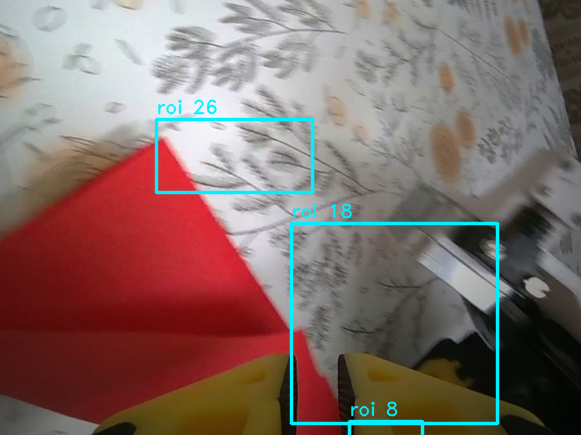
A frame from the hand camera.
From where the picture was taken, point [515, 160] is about 14.3 inches away.
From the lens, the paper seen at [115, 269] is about 4.8 inches away.
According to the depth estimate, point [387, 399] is 2.7 inches from the camera.
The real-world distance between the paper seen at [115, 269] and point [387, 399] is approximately 3.3 inches.
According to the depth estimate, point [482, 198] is 5.2 inches from the camera.
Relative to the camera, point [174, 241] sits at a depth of 5.3 inches.
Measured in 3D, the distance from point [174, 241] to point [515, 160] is 13.0 inches.
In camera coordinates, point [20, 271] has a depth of 4.1 inches.
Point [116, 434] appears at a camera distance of 2.4 inches.
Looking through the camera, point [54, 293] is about 4.3 inches away.
